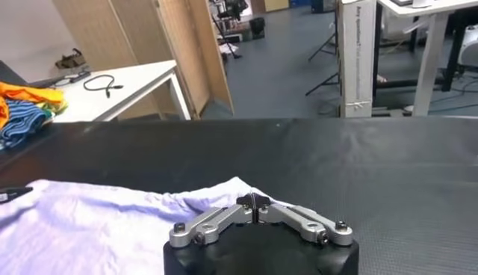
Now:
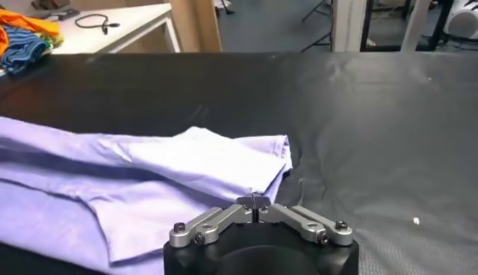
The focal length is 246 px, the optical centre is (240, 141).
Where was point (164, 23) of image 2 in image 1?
[169, 79]
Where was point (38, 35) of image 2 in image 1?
[40, 105]
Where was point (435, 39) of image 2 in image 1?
[451, 72]
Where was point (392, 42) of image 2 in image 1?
[404, 77]
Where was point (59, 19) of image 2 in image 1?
[70, 81]
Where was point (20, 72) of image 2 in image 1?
[18, 145]
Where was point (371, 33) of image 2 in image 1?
[380, 68]
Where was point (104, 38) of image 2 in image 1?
[105, 102]
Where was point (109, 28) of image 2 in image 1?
[112, 91]
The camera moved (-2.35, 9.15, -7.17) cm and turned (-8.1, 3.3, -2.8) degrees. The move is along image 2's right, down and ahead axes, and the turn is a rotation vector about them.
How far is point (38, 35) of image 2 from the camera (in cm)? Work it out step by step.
Same point in image 1: (40, 105)
Lens distortion: small
Without the rotation = (40, 105) rotated by (8.1, -3.3, 2.8) degrees = (11, 54)
Shift in x = 11 - 38 = -27 px
Pixels from centre = 11 - 240 = -229 px
Depth = (focal length · move right - pixels from centre · move ahead) / shift = (246 · (-2.35) - (-229) · (-7.17)) / (-27) = (-578.1 - 1641.93) / (-27) = -2220.03 / (-27) = 82.2 cm
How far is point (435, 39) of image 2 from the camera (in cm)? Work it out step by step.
Same point in image 1: (451, 72)
Lens distortion: small
Without the rotation = (451, 72) rotated by (8.1, -3.3, 2.8) degrees = (440, 47)
Shift in y = 47 - 39 = 8 px, too small to triangulate
Estimated depth ≈ 184.3 cm
